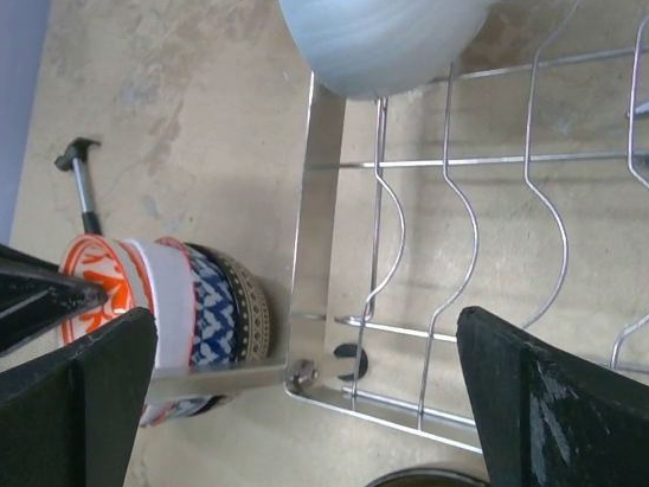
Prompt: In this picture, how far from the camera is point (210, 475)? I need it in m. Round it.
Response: About 0.39 m

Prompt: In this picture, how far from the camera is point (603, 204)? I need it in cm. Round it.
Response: About 25 cm

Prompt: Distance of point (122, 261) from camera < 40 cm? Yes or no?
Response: Yes

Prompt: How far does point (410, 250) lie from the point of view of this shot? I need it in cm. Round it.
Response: About 30 cm

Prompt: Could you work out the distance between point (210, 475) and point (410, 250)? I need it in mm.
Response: About 239 mm

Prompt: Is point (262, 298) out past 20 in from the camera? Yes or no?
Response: No

